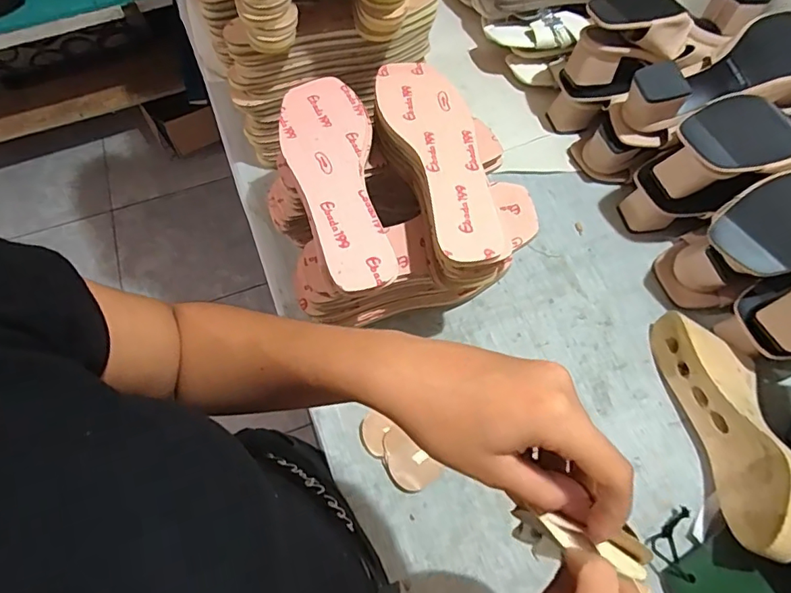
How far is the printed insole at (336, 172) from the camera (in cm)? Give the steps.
Opposite edges: (314, 80), (357, 291)
Actual size ≈ 19.8 cm
Size in the image = √((357 - 314)² + (291 - 80)²) = 215 px
Focal length ≈ 510 px
Depth = focal length × actual size / size in the image = 510 × 19.8 / 215 = 47.0 cm
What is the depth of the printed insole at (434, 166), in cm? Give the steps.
Opposite edges: (409, 63), (471, 267)
Actual size ≈ 20.4 cm
Size in the image = √((471 - 409)² + (267 - 63)²) = 213 px
Depth = focal length × actual size / size in the image = 510 × 20.4 / 213 = 48.8 cm
